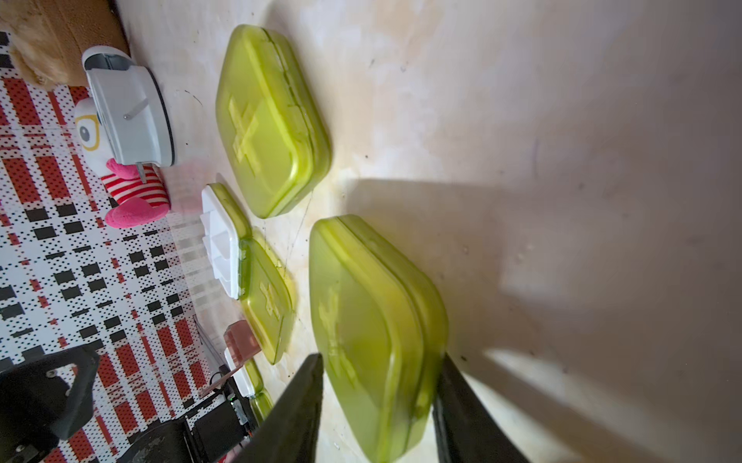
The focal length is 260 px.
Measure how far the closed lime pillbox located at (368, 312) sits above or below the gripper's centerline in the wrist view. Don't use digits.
Twenty-nine millimetres up.
